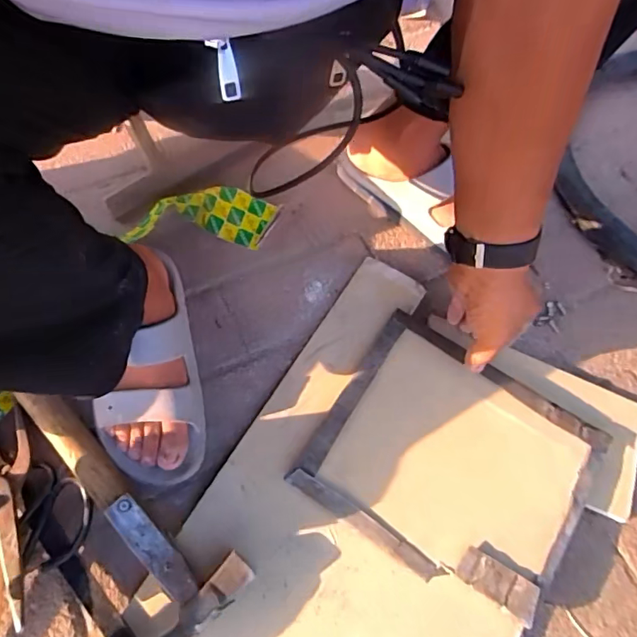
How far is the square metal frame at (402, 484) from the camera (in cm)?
50.6
